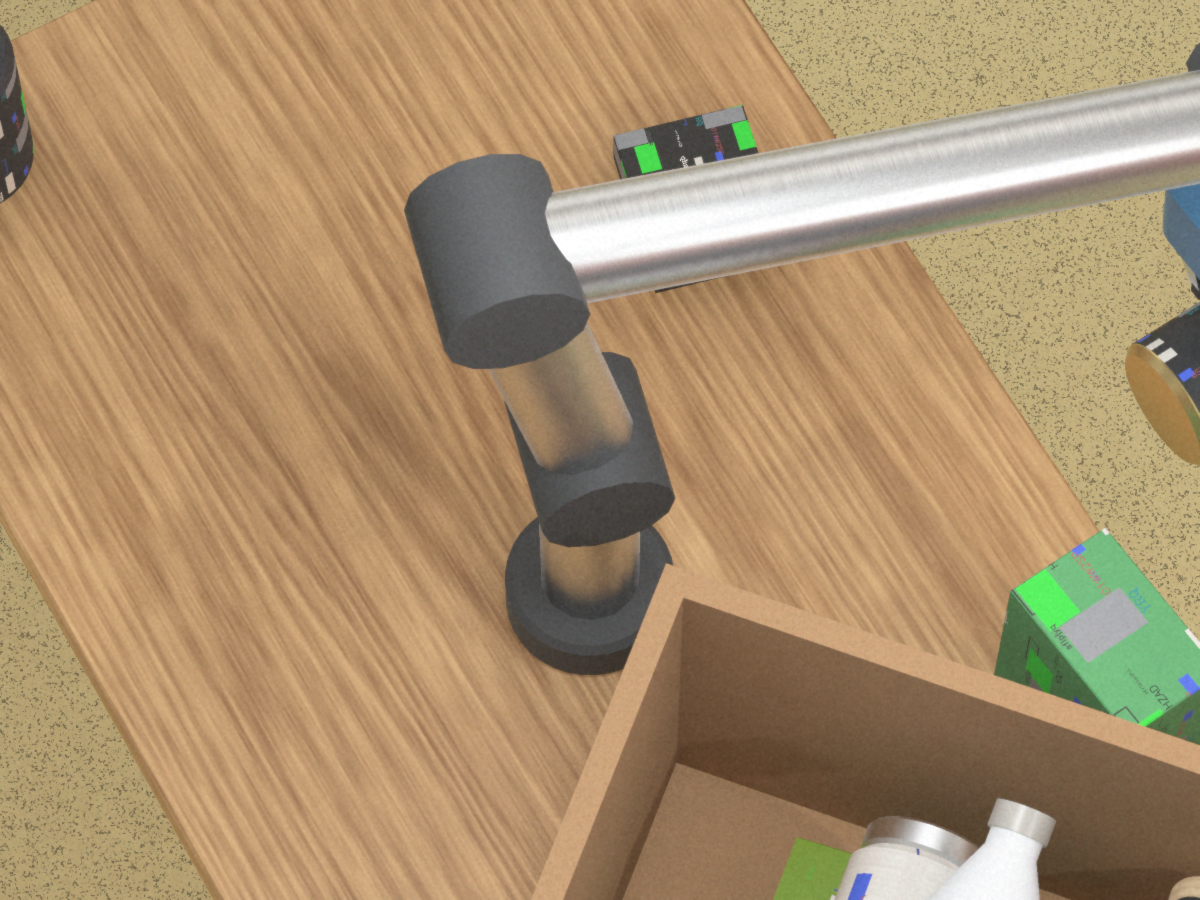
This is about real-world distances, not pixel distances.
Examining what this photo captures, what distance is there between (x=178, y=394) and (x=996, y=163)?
22.94 inches

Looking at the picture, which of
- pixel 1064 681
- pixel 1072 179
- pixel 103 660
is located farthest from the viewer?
pixel 103 660

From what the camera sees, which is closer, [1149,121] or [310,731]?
[1149,121]

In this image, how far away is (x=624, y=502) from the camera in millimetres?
2385

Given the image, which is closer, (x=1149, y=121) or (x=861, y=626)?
(x=1149, y=121)

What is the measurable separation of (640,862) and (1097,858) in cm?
24.0

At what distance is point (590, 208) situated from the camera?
7.184 ft

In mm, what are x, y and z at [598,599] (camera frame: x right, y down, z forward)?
(-1, 77, 2514)

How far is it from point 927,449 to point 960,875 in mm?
381

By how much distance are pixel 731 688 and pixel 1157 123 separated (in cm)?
37.3

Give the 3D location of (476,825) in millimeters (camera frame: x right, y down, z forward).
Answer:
(-64, 195, 2525)

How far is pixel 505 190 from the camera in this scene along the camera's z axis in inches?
85.80

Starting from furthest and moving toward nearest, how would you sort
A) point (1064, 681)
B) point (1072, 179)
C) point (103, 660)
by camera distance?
point (103, 660)
point (1064, 681)
point (1072, 179)

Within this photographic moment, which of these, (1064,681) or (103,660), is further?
(103,660)

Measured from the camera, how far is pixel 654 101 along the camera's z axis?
2708 millimetres

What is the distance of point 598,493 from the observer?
236.7 centimetres

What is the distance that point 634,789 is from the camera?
2.401 m

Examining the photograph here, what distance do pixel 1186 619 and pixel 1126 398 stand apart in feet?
0.553

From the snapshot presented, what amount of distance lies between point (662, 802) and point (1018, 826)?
285 millimetres

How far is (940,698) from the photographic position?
7.660ft

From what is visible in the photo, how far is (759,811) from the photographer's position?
8.284 ft

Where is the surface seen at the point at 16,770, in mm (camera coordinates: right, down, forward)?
(-387, 213, 3222)

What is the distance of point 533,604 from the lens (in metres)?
2.540
